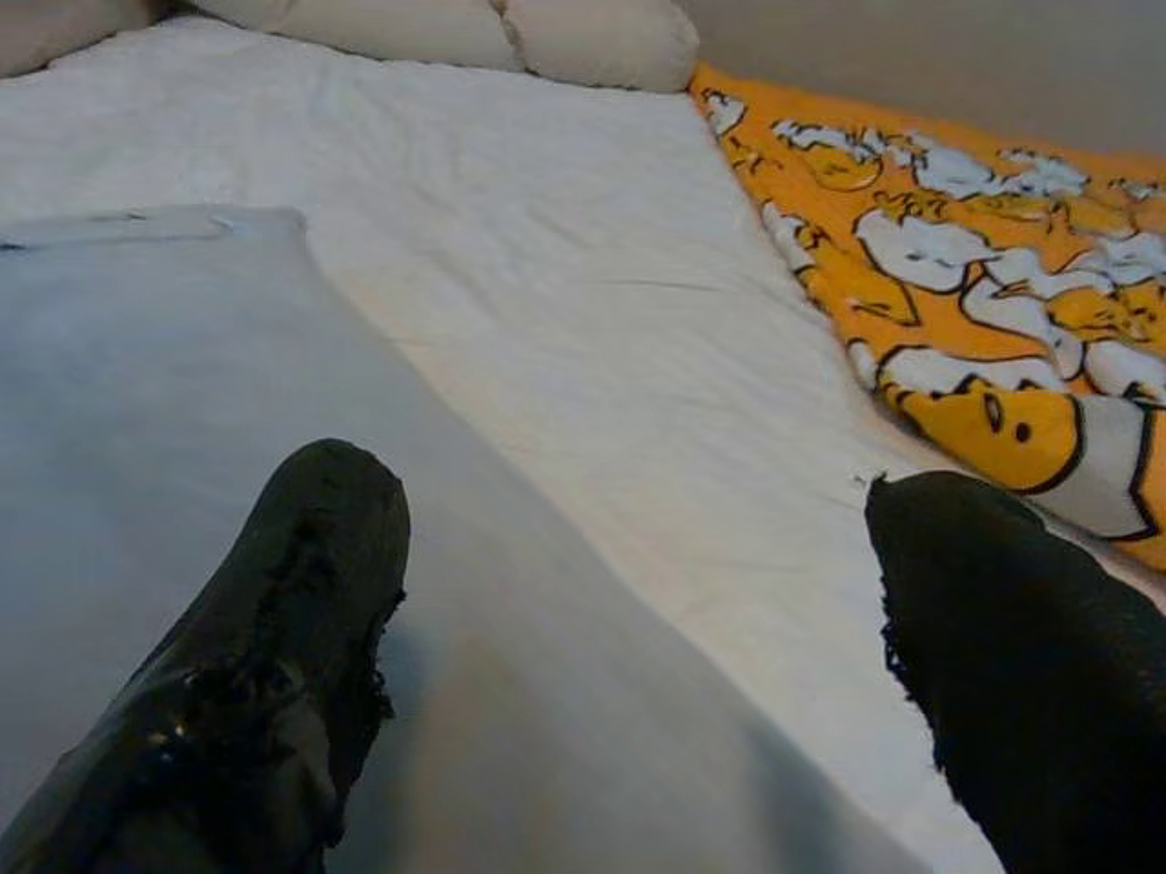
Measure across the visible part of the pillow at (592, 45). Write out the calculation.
Physical span: about 24.5 cm
Edge pixels: (518, 45), (696, 45)
Span in the image = 696 - 518 = 178 px
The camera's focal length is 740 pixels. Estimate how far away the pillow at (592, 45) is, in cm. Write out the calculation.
Depth = focal length * physical span / span in the image = 740 * 24.5 / 178 = 101.9 cm
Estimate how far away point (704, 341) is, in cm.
51.7
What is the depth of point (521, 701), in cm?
13.5
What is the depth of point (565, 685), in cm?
14.2
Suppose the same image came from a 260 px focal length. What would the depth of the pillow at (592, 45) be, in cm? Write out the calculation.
Depth = focal length * physical span / span in the image = 260 * 24.5 / 178 = 35.8 cm
